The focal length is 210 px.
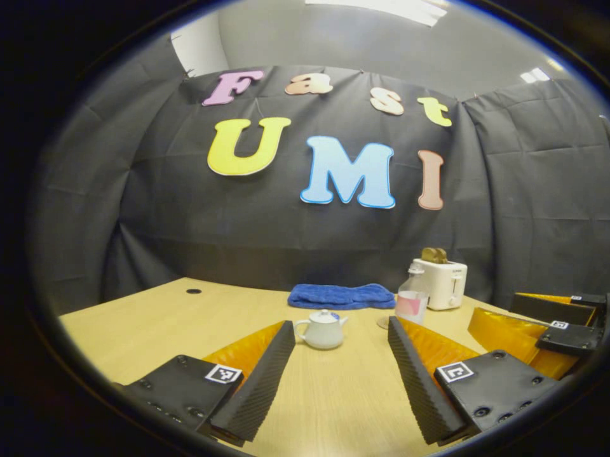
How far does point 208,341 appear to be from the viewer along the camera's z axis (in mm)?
328

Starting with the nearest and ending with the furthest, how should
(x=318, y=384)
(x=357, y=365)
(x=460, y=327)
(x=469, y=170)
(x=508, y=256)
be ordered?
(x=318, y=384)
(x=357, y=365)
(x=460, y=327)
(x=508, y=256)
(x=469, y=170)

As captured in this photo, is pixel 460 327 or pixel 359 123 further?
pixel 359 123

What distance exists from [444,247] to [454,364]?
90.4 centimetres

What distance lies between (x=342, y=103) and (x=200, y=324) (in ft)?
3.74

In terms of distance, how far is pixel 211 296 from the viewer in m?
0.61

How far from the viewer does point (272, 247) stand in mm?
779

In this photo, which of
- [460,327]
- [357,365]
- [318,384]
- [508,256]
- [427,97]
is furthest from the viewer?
[427,97]

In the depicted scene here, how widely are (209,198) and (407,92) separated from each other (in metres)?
1.25

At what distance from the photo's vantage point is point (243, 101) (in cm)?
84.3

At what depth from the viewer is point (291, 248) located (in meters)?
0.78

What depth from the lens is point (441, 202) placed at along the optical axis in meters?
0.78

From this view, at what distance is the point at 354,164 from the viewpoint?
79.1cm

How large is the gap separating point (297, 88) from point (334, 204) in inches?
30.51

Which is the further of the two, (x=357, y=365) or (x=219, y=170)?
(x=219, y=170)

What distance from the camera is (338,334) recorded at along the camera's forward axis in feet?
1.18

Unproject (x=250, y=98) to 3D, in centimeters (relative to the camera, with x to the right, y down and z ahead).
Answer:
(-33.0, -77.9, 84.5)

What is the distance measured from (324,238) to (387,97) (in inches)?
37.14

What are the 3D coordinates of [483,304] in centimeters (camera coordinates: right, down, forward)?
(63.5, 32.3, 47.2)

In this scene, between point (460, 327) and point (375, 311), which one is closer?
point (460, 327)

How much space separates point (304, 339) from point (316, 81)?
1.29 metres

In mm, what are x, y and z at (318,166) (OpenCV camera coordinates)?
(49, -288, 795)

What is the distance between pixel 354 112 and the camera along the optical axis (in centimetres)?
82.0
